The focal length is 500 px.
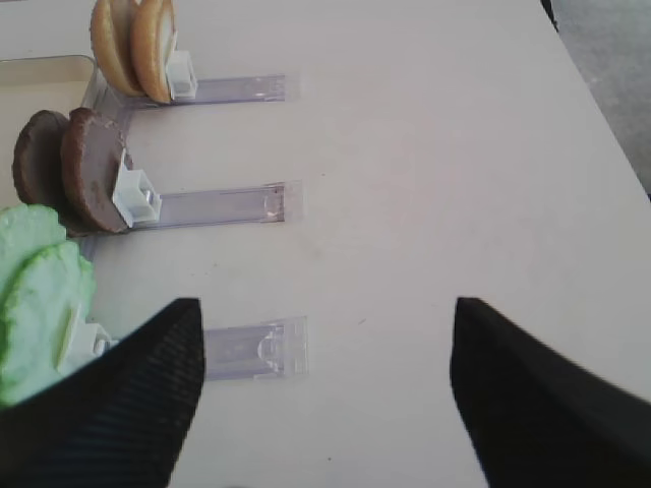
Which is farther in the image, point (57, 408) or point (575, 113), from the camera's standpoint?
point (575, 113)

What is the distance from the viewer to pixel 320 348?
1.100ft

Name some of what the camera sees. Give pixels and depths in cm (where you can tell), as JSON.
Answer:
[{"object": "lettuce", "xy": [41, 295], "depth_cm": 26.7}, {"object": "clear plastic holder", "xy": [249, 350]}]

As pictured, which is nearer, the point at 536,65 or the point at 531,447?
the point at 531,447

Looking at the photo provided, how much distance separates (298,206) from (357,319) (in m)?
0.111

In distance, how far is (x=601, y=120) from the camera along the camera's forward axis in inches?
17.67

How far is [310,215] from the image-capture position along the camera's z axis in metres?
0.402

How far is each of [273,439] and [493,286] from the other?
7.22 inches

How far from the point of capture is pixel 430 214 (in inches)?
15.66

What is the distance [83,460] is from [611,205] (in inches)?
16.50

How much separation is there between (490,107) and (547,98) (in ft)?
0.183

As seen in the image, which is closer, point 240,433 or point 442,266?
point 240,433

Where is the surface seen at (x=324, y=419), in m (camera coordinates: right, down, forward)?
(-0.002, 0.118, 0.308)

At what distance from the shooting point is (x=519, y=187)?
1.343 feet

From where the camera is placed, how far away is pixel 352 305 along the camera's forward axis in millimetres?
353

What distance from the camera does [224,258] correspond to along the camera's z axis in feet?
1.248

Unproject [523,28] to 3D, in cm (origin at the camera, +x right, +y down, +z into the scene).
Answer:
(20.9, -21.4, 53.8)

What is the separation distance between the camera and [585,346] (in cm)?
32.9
